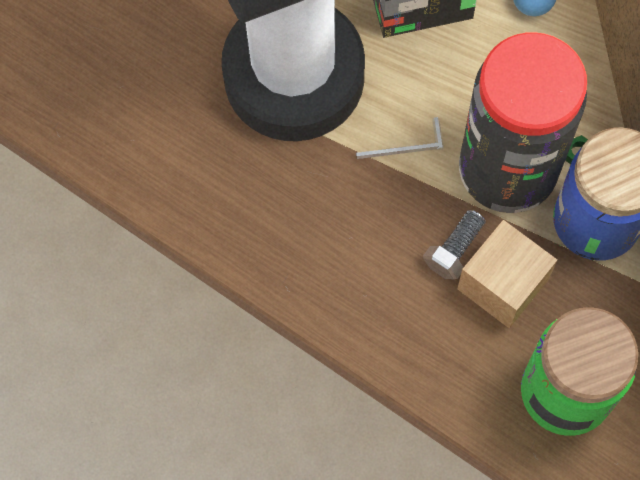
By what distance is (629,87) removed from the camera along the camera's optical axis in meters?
1.038

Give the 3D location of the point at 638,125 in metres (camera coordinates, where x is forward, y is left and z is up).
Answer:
(1.028, -0.221, 0.079)

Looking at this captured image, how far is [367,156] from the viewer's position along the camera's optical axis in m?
1.059

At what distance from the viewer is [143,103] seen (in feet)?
3.542

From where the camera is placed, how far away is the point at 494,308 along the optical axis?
3.306ft

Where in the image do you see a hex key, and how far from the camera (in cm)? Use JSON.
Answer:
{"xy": [408, 148], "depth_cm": 106.0}

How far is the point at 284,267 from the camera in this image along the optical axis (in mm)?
1037

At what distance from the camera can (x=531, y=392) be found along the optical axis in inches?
37.81

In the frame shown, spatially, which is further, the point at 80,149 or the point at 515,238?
the point at 80,149

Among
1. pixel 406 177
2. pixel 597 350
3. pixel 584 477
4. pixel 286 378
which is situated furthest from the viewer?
pixel 286 378

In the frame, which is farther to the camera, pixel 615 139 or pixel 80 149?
pixel 80 149

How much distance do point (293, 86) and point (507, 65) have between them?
172 millimetres

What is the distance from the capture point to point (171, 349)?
5.593 feet

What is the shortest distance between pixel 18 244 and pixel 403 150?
2.650 feet

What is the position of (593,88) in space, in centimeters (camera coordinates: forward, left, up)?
(107.8, -19.9, 11.0)

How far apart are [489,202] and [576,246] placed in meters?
0.067

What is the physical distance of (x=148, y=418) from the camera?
1.679m

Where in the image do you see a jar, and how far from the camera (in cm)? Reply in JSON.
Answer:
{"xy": [601, 196], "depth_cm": 94.2}

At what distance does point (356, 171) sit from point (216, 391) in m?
0.681
